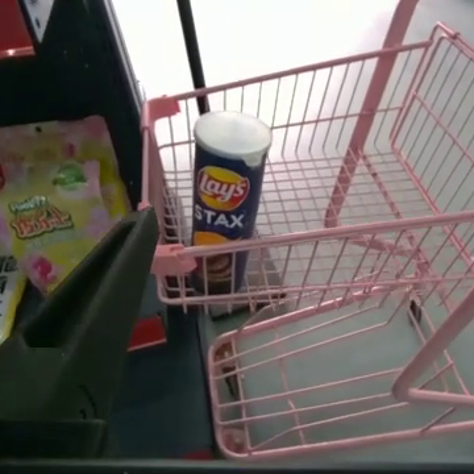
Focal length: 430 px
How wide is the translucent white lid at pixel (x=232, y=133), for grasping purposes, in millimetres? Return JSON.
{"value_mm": 69}
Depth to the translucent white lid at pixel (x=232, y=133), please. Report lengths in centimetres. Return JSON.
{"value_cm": 37.0}
